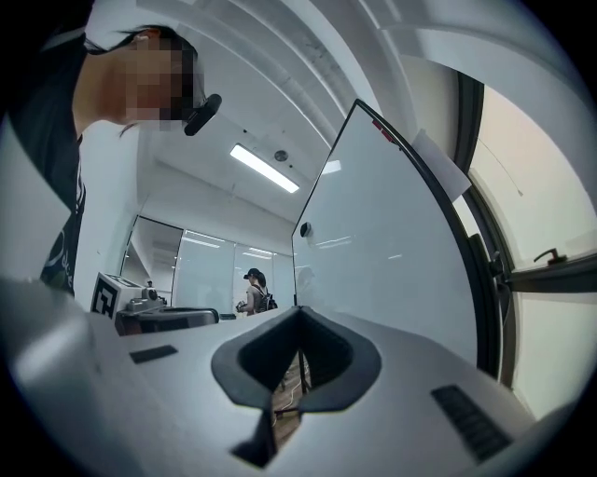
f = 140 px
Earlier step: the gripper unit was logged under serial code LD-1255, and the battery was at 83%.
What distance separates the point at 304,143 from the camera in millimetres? The depth is 2099 mm.
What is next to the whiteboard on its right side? A window with a dark frame is to the right of the whiteboard.
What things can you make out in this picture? I can see a whiteboard, a window with a handle, a ceiling light, two people, a dark gripper and a white box with a black-and-white pattern.
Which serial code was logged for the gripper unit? The gripper unit was logged under serial code LD-1255.
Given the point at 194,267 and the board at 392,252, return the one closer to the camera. The board at 392,252 is the nearer one.
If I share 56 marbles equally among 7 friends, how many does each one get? Each friend gets 8 marbles.
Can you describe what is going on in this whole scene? This is a wide, fisheye view of a bright indoor room, with a pale gripper and its dark jaws in the foreground. One person leans in close at the upper left, and another person wearing a cap stands further back. A large whiteboard and a window fill much of the right side.
